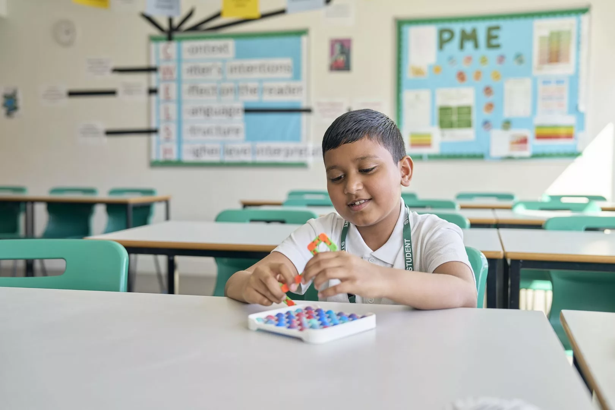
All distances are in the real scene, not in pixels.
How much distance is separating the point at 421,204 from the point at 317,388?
8.08 feet

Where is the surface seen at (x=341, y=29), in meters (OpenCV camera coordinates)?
(0.28, -1.44, 4.45)

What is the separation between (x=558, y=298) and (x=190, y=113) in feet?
12.0

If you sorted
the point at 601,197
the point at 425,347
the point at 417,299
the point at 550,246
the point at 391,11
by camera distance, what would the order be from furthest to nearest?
the point at 391,11 → the point at 601,197 → the point at 550,246 → the point at 417,299 → the point at 425,347

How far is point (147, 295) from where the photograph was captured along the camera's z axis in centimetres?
97

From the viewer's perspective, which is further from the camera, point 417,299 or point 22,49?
point 22,49

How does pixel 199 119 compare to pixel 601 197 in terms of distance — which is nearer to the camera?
pixel 601 197

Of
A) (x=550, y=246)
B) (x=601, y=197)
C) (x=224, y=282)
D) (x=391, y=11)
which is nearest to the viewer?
(x=550, y=246)

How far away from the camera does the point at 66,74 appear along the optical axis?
5.03 meters

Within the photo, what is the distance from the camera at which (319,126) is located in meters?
4.53

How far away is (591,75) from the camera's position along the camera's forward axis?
13.3 feet

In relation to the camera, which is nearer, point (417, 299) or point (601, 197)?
point (417, 299)

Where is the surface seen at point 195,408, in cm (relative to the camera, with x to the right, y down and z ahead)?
(-10, 19, 50)

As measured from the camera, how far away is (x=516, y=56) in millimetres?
4148

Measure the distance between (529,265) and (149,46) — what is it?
4.18 metres

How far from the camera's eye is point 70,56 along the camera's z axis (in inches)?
197

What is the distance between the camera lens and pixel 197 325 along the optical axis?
0.78 meters

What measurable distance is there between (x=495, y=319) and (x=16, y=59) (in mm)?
5515

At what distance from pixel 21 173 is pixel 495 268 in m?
4.88

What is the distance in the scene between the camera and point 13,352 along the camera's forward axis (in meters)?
0.66

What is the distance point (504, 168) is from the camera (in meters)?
4.23

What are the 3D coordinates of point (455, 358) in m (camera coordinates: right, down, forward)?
(0.17, 0.18, 0.63)

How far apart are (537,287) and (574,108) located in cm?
237
